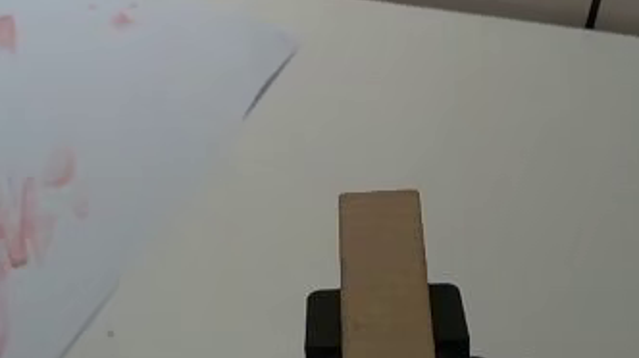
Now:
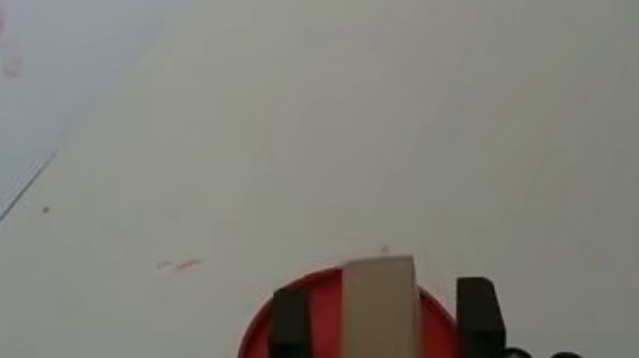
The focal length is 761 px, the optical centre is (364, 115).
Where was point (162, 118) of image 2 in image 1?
[208, 250]
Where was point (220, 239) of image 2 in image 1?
out of view
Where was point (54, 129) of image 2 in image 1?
[117, 263]
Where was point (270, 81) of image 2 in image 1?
[300, 215]
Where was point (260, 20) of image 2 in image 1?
[291, 161]
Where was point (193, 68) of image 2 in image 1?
[234, 205]
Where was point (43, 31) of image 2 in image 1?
[107, 176]
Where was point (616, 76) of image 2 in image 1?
[605, 202]
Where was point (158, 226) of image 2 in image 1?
[205, 347]
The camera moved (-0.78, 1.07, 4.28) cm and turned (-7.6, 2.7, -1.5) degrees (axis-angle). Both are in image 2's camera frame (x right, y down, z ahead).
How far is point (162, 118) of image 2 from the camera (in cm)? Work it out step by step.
Match in image 1: (208, 250)
Lens distortion: small
Without the rotation = (208, 250) rotated by (7.6, -2.7, 1.5) degrees = (171, 144)
Shift in y = 144 - 118 = 26 px
Pixels from centre = 144 - 115 = 29 px
Depth = (focal length × move down - pixels from centre × move ahead) / shift = (761 × 1.07 - 29 × 4.28) / 26 = (814.27 - 124.12) / 26 = 690.15 / 26 = 26.5 cm
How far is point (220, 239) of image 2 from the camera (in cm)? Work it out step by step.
Match in image 1: out of view, so can't triangulate
Estimated depth ≈ 23.1 cm
